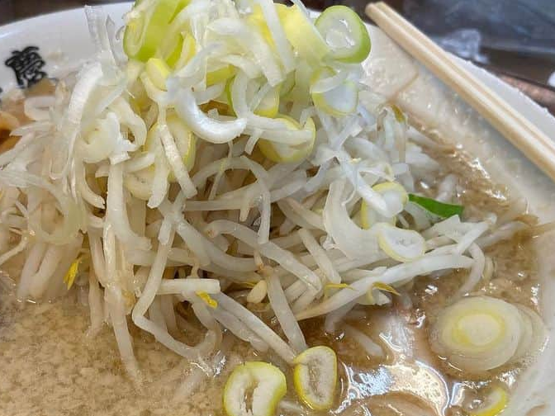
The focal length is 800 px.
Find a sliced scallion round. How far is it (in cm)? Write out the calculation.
Pixel: (479, 333)
Edge pixels: (431, 338), (530, 328)
Apparent size = sqrt((530 - 431)^2 + (338 - 328)^2) = 100 px
Actual size: about 2.5 cm
Distance = focal length * actual size / apparent size = 800 * 2.5 / 100 = 20.0 cm
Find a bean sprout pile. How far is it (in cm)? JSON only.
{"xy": [223, 179], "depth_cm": 19.8}
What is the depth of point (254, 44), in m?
0.186
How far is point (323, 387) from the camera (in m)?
0.193
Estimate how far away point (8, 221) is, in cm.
21.6
